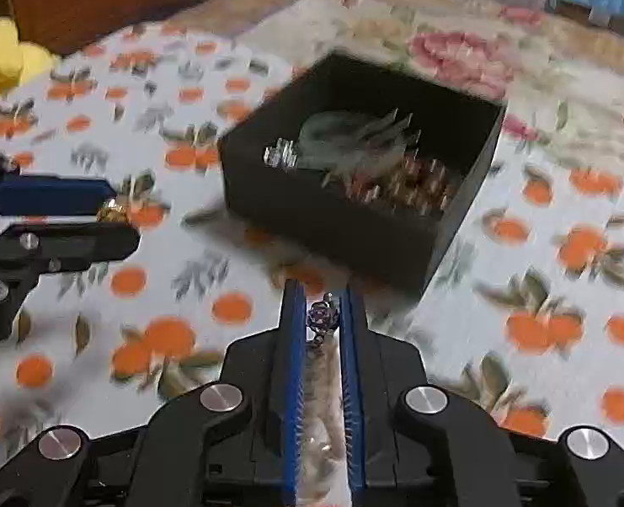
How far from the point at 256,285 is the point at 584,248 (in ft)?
0.657

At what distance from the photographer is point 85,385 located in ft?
0.766

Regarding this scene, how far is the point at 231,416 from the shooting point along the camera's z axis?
0.081 m

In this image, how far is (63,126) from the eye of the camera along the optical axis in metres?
0.374

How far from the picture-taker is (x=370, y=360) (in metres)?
0.095

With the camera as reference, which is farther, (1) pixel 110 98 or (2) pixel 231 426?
(1) pixel 110 98

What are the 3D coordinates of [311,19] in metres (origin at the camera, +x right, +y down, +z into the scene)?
(-0.003, -0.547, 1.134)

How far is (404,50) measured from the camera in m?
1.078

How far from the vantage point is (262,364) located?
0.098m

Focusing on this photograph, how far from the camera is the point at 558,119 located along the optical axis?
2.963 feet

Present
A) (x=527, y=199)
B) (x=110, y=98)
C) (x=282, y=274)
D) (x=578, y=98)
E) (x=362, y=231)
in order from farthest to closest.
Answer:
(x=578, y=98)
(x=110, y=98)
(x=527, y=199)
(x=282, y=274)
(x=362, y=231)

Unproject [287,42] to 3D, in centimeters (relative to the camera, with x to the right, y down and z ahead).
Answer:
(-5.4, -44.6, 103.8)

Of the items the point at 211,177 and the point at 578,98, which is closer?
the point at 211,177

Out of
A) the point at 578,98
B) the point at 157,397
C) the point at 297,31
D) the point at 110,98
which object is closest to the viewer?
the point at 157,397

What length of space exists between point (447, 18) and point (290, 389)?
1348 mm

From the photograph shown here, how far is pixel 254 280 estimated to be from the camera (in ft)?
0.920

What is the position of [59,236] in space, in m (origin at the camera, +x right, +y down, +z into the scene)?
(-0.091, -0.004, 0.173)

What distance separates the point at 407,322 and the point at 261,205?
102 millimetres

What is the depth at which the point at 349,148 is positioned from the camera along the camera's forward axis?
1.166 ft

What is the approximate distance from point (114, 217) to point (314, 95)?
17.8 cm

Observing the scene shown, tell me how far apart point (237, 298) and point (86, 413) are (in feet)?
0.328

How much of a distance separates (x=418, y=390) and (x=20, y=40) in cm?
104.5

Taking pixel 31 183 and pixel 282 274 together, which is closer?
pixel 31 183
